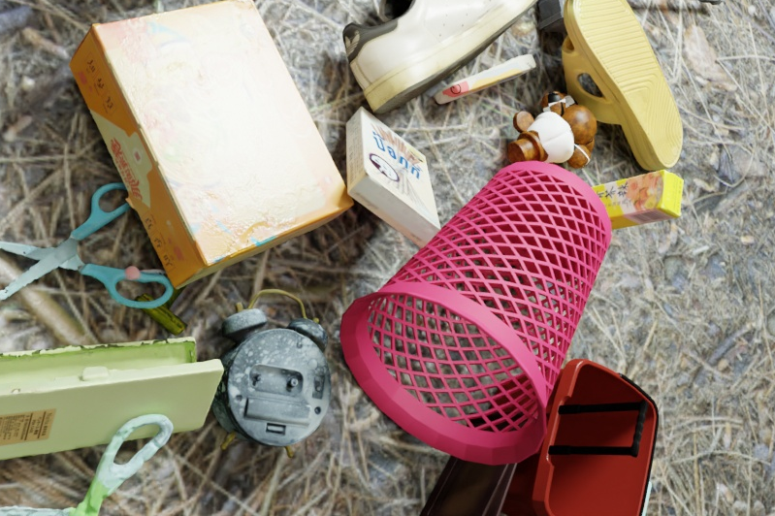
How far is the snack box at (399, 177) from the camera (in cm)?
76.7
